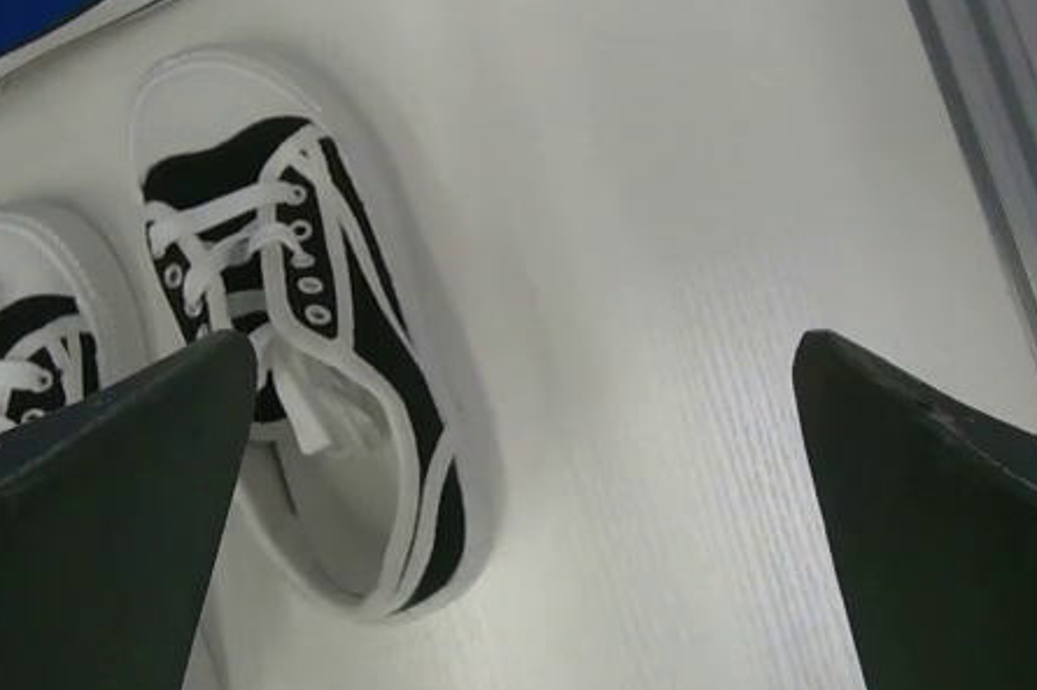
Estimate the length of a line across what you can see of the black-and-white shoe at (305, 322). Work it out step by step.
Real size ≈ 23.4 cm
Edge pixels: (210, 50), (408, 616)
Size in the image = √((408 − 210)² + (616 − 50)²) = 600 px
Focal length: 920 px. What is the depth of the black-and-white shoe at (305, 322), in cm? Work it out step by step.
Distance = focal length × real size / size in the image = 920 × 23.4 / 600 = 35.9 cm
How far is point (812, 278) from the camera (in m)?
0.388
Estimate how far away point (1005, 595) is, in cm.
8.4
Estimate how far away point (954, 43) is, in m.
0.398
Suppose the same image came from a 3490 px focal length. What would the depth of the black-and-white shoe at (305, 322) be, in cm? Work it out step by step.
Distance = focal length × real size / size in the image = 3490 × 23.4 / 600 = 136.1 cm
